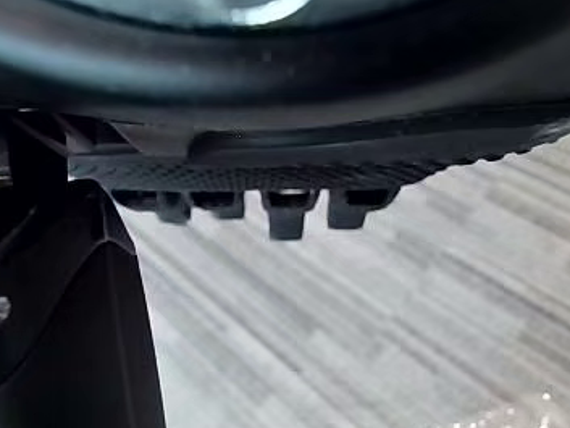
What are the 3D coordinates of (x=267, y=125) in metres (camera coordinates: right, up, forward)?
(-0.002, 0.011, 0.061)

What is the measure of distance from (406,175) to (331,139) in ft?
0.059

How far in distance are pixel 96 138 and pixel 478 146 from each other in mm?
53

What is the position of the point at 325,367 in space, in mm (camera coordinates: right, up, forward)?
(50, -194, 619)

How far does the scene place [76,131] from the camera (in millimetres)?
61

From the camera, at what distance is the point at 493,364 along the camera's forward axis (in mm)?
583

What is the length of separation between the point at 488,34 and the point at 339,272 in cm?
60.3

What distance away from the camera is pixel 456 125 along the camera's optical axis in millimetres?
70

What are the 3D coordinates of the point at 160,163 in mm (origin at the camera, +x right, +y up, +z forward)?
(-19, 8, 72)

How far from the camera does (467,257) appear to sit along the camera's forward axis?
2.045 ft

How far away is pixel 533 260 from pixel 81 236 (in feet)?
2.064

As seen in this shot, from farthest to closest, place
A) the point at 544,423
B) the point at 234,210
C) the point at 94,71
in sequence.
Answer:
1. the point at 544,423
2. the point at 234,210
3. the point at 94,71

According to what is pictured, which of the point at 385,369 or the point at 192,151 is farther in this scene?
the point at 385,369

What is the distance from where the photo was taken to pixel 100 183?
7.3 cm

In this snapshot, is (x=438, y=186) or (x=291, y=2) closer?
(x=291, y=2)

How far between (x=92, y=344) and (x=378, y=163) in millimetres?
49

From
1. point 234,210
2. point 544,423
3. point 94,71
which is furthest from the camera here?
point 544,423

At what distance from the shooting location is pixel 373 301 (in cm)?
63.1

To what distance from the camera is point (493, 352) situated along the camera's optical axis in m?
0.586

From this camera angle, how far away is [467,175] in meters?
0.653

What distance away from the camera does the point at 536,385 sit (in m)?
0.569

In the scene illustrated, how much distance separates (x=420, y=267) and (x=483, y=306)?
0.080 meters
